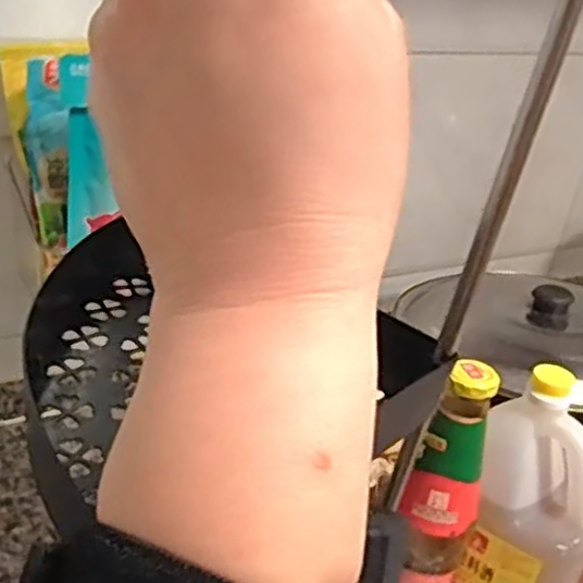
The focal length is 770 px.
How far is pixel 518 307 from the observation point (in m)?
0.87

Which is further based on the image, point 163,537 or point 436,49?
point 436,49

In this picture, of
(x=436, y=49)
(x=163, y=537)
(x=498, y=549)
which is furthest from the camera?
(x=436, y=49)

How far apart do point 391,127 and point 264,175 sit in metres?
0.03

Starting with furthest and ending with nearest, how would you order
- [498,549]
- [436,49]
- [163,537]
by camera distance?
[436,49], [498,549], [163,537]

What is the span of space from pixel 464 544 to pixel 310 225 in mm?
547

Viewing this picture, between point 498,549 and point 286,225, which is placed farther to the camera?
point 498,549

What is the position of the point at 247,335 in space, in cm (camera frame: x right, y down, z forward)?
(-1.0, 0.9, 16.3)

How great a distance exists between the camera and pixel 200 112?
16.3 centimetres

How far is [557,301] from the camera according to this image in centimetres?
86.7

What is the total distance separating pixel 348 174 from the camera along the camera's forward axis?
0.17m

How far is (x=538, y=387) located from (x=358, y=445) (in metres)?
0.47

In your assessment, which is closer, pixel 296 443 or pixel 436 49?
pixel 296 443

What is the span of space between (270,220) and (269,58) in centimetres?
3.2

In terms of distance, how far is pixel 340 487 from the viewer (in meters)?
0.16

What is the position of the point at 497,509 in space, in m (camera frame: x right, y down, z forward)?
(0.166, 0.177, 0.626)

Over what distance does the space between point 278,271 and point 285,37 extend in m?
0.05

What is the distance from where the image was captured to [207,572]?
0.15 meters

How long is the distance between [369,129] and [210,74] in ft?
0.12

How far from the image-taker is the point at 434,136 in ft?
3.46

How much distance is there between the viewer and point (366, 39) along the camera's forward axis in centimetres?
16.6

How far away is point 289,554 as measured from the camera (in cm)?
15.1

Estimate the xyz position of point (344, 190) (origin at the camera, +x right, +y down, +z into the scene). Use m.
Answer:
(0.011, -0.021, 0.167)
